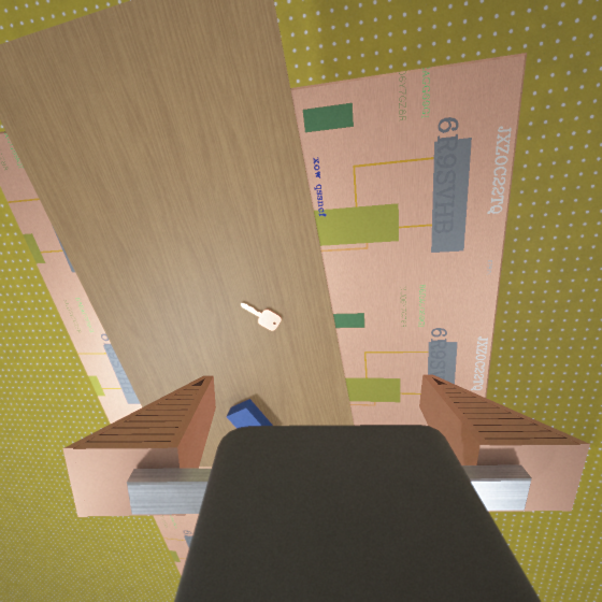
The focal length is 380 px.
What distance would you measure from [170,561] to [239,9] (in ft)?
8.589

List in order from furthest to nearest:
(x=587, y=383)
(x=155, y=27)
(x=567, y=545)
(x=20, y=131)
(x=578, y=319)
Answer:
(x=567, y=545), (x=587, y=383), (x=578, y=319), (x=20, y=131), (x=155, y=27)

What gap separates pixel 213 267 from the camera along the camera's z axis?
1.524 feet

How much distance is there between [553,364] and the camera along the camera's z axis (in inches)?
47.41

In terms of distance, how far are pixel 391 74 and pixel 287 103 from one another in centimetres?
9.8

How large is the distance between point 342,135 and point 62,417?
189.3 cm

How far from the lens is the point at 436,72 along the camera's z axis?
0.337 metres

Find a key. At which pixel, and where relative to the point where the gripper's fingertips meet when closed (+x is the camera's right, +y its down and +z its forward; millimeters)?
(264,316), offset (-52, -17, 325)

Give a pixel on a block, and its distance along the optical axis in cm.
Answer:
(246, 415), 54.5 cm

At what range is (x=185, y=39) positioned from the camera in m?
0.357

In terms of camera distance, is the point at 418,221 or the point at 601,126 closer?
the point at 418,221

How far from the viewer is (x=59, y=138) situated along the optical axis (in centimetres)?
42.2

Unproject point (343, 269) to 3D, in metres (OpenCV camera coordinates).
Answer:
(0.048, -0.036, 0.438)

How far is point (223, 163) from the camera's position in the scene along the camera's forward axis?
405 mm

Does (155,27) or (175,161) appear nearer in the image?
(155,27)

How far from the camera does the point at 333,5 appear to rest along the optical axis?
2.882ft

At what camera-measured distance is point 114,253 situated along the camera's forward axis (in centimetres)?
47.9

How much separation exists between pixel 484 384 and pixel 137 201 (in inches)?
18.52

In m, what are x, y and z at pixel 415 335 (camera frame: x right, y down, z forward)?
(0.138, 0.042, 0.463)
